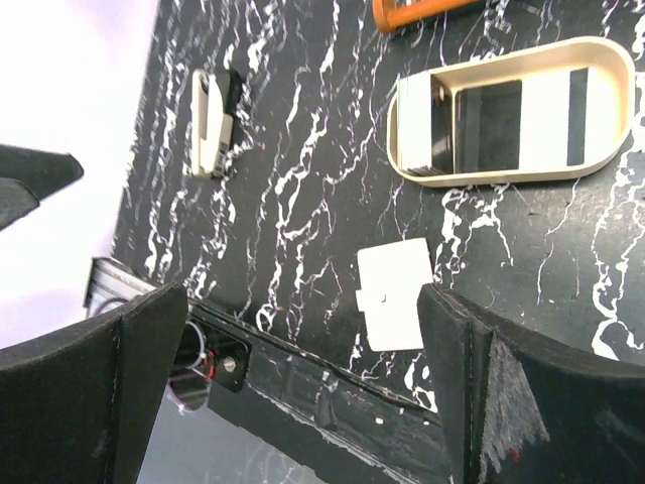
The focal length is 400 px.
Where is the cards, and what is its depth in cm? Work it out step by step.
Location: (415, 125)
Edges: (423, 72), (425, 175)
Span in the image = √((425 - 423)² + (175 - 72)²) = 103 px
Physical span ≈ 9.0 cm
Distance from the camera = focal length × physical span / span in the image = 400 × 9.0 / 103 = 35.0 cm
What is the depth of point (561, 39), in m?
0.342
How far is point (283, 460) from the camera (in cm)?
47.6
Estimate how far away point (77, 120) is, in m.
0.640
